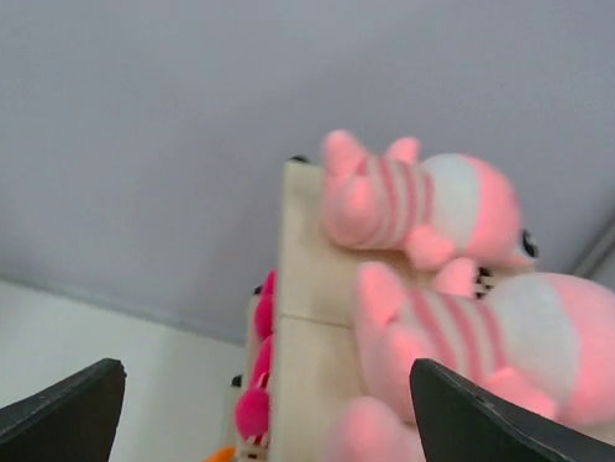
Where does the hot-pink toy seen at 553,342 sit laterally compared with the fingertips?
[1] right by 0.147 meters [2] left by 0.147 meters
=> [1]
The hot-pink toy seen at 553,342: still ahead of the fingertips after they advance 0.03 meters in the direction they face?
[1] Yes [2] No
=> [1]
